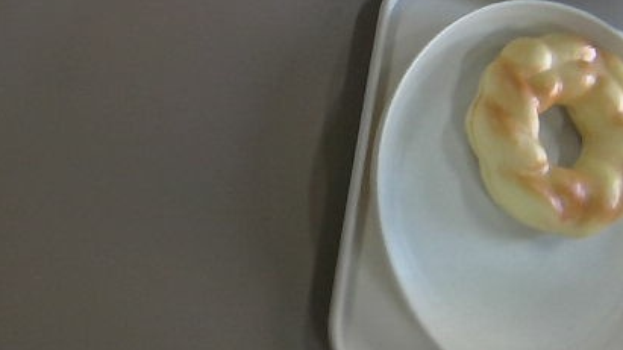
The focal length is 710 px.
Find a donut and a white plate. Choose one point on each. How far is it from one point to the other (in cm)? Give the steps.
Donut: at (557, 68), depth ≈ 35.0 cm
White plate: at (554, 318), depth ≈ 35.6 cm
Offset in the image plane ≈ 12.6 cm
Depth offset = 35.6 - 35.0 = 0.6 cm
Total distance = √(offset in the image plane² + depth offset²) = √(12.6² + 0.6²) = 12.6 cm
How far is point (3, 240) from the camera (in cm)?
26.4
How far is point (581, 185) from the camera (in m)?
0.345
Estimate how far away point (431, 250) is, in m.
0.335
